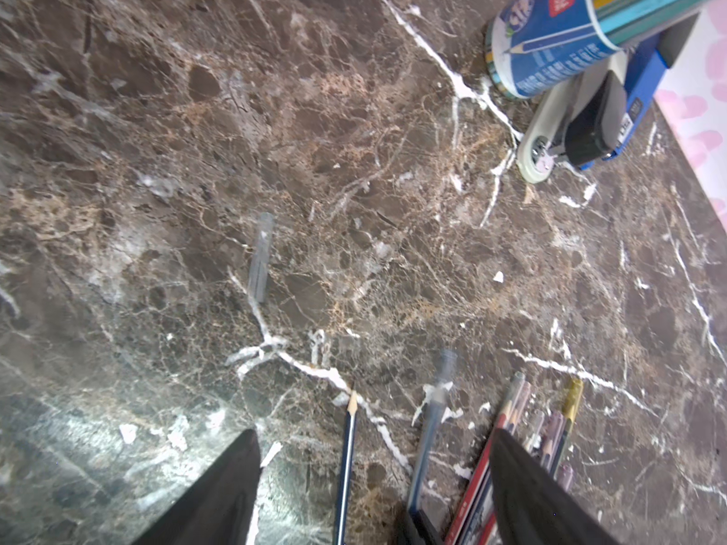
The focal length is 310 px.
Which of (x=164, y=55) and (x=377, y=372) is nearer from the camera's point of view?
(x=164, y=55)

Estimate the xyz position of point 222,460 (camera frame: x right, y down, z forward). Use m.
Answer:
(-0.036, 0.045, 0.080)

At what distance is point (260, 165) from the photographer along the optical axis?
179 mm

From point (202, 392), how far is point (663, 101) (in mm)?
550

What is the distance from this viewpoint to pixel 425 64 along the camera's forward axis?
0.220 meters

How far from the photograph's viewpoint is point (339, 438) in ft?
0.666

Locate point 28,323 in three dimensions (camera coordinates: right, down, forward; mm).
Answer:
(-152, 22, 144)

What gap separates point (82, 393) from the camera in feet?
0.498

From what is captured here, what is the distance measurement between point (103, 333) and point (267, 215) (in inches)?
3.80

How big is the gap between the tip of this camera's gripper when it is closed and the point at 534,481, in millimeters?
45

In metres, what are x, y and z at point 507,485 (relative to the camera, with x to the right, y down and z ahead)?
(0.040, 0.055, 0.082)

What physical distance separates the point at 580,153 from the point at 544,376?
183mm

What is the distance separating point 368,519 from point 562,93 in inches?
14.06

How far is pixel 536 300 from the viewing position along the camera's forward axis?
0.272 metres

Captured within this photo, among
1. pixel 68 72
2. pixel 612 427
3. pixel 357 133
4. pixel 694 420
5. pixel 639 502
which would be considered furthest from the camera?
pixel 694 420

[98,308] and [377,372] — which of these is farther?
[377,372]

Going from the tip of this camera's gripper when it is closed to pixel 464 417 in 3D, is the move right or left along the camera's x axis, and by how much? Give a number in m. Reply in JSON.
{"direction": "right", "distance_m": 0.078}

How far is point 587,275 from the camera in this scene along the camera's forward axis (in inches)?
11.80

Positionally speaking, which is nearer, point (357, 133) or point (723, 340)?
point (357, 133)

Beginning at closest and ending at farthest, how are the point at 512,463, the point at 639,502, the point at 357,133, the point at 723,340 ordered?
the point at 512,463 < the point at 357,133 < the point at 639,502 < the point at 723,340

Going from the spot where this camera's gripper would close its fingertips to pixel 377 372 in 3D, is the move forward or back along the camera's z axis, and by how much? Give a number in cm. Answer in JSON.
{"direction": "forward", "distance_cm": 11.7}

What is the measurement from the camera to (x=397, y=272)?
21.6 centimetres

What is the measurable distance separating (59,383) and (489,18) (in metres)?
0.355

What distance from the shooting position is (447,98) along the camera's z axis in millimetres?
228

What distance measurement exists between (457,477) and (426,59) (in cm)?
30.1

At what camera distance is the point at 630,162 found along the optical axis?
12.76 inches

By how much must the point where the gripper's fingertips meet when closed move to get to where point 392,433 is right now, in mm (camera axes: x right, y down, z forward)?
(18, 58, 123)
